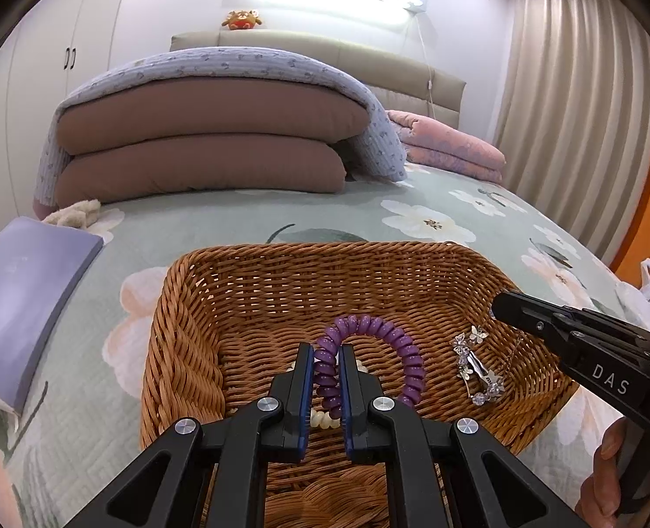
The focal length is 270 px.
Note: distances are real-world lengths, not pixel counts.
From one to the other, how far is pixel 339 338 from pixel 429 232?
0.38 metres

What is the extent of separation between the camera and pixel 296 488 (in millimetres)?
107

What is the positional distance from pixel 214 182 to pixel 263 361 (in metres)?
0.38

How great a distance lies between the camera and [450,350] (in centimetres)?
20.6

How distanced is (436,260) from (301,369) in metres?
0.20

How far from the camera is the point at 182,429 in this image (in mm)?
61

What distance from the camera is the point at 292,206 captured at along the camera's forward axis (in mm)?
443

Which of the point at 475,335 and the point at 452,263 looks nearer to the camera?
the point at 475,335

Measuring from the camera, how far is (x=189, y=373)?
0.12 metres

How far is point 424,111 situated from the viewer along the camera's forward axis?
1492 mm

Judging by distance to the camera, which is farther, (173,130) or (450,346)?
(173,130)

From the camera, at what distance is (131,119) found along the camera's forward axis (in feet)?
1.09

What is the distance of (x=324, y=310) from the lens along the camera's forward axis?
0.731 feet

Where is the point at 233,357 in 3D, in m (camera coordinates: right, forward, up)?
(-0.065, 0.175, -0.065)

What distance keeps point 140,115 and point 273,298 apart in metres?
0.42

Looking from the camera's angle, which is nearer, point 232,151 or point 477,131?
point 232,151

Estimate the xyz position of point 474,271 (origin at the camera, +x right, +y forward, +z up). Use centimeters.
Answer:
(15.6, 25.1, -0.6)

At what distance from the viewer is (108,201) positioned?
38.3cm

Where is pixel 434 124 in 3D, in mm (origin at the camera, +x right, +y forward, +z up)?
(487, 1026, 634)

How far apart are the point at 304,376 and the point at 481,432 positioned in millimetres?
65

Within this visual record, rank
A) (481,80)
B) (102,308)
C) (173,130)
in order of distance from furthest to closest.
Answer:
(481,80) > (173,130) > (102,308)

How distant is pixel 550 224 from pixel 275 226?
3.770 feet

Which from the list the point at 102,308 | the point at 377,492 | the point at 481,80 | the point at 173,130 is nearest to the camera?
the point at 377,492
